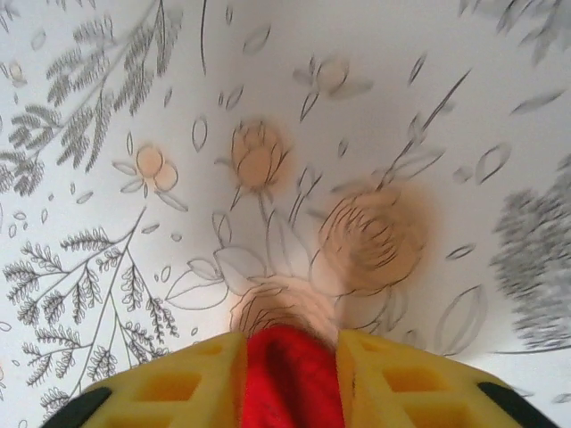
**Is the spot at pixel <144, 214> more than 24 cm from where the picture was taken?**
No

**depth from camera for the spot at pixel <24, 176>**
Close to 13.5 cm.

**Report the depth value at the spot at pixel <351, 392>.**
Maybe 7.8 cm.

**Find the distance between the spot at pixel <323, 336> and the camera.**
Roughly 10.1 cm from the viewpoint.

**How far is the spot at pixel <144, 214> to the spot at pixel <545, 64>?**
Roughly 11.6 cm.

**Need to know if the spot at pixel <305, 321> is further from the camera than the spot at pixel <545, 64>.**
Yes

